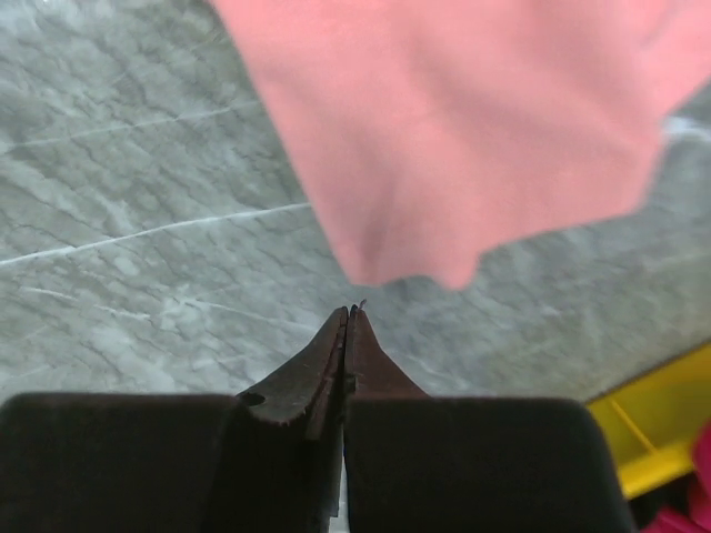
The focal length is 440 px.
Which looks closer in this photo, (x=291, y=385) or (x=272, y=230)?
(x=291, y=385)

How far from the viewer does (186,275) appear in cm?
18.0

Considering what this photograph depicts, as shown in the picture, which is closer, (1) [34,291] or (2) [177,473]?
(2) [177,473]

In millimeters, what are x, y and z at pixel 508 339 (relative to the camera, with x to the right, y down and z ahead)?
(81, 42, 246)

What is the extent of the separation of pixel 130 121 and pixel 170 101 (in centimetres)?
1.5

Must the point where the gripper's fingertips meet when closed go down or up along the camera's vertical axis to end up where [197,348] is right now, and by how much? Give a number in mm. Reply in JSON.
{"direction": "down", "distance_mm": 21}

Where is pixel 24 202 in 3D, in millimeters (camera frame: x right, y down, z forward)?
(-119, -22, 151)

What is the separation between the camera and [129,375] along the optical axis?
0.203 m

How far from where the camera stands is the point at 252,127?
0.503 ft

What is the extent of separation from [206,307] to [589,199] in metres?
0.160

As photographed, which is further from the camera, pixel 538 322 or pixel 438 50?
pixel 538 322

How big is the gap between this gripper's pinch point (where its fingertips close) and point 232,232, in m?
0.062

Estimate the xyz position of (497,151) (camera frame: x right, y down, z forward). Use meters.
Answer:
(0.045, -0.038, 0.147)

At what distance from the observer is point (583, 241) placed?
21.6cm

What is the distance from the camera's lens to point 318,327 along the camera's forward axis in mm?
211

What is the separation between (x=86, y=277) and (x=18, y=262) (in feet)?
0.074

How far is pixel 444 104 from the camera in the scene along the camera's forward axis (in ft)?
0.442

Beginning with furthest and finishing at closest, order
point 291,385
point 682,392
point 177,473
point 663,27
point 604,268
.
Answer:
point 682,392 > point 604,268 > point 663,27 > point 291,385 > point 177,473

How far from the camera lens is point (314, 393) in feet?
0.256

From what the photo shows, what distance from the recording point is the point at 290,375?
89 mm

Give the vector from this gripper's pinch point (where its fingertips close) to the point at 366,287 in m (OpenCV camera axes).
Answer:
(0.006, -0.008, 0.055)

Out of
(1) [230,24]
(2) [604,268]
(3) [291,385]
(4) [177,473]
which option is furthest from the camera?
(2) [604,268]

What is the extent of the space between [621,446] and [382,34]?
27.7 cm

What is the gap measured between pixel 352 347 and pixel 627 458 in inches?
9.55

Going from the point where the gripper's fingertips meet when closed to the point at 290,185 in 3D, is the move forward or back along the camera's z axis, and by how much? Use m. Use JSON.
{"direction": "forward", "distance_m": 0.019}

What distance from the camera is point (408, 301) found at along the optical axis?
214mm

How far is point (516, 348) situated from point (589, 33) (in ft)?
0.572
